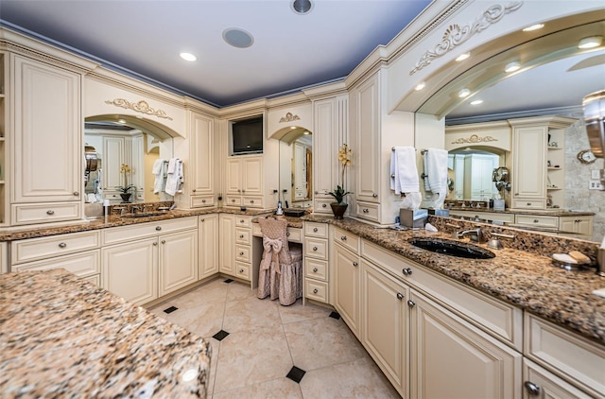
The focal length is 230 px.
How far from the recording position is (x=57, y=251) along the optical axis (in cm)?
177

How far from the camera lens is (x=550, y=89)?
1167mm

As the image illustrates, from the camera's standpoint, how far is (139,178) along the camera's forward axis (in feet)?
9.56

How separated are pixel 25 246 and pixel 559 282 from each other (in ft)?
10.0

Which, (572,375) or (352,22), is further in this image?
(352,22)

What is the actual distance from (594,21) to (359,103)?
1.43m

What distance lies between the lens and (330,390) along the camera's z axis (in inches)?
56.7

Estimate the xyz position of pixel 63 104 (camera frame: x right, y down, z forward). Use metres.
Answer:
(-2.04, -0.81, 1.93)

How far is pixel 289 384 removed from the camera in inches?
58.7

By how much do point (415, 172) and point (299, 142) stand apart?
6.45ft

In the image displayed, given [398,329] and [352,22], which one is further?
[352,22]

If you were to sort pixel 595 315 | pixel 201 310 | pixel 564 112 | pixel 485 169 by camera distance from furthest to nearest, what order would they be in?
pixel 201 310
pixel 485 169
pixel 564 112
pixel 595 315

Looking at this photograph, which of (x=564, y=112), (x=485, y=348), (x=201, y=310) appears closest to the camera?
(x=485, y=348)

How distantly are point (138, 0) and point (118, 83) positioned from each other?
1046 mm

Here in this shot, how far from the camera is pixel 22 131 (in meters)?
1.74

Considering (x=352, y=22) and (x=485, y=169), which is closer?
(x=485, y=169)

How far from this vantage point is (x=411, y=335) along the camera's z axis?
121 centimetres

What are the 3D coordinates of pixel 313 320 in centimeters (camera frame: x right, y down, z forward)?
(10, 117, 217)

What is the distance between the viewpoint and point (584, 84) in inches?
41.3

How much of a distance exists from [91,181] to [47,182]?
555mm

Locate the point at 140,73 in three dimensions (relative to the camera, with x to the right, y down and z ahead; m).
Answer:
(-1.86, -1.45, 2.60)

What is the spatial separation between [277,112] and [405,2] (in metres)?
1.73

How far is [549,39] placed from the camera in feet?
3.71
